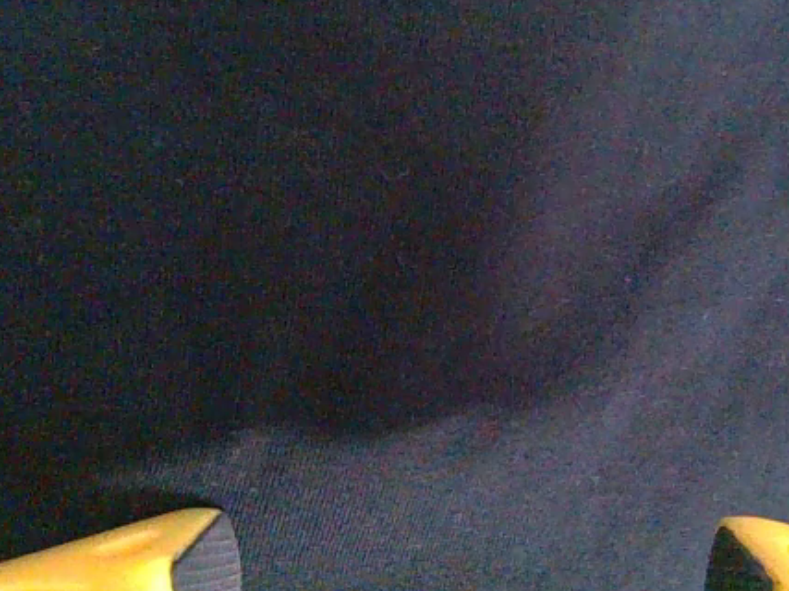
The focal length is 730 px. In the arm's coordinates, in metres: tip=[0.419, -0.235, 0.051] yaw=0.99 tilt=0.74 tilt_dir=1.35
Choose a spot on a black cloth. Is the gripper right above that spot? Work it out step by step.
Black cloth: at (442, 205)
Spot straight below the gripper: (397, 501)
Gap right in the picture ≈ 0.009 m
Gap up in the picture ≈ 0.042 m
Picture right, in the arm's axes = (cos(yaw), sin(yaw)) = (cos(0.99), sin(0.99)) = (0.549, 0.836)
Picture up, in the arm's axes = (-sin(yaw), cos(yaw)) = (-0.836, 0.549)
Move = gap right × picture right + gap up × picture up = 0.009 × (0.549, 0.836) + 0.042 × (-0.836, 0.549) = (-0.030, 0.031) m
Goal = tip + move = (0.419, -0.235) + (-0.030, 0.031) = (0.389, -0.204) m
Length of the move = √((-0.030)² + 0.031²) = 0.043 m
Lined up (within 0.02 m)? 0.043 ≥ 0.02, so no
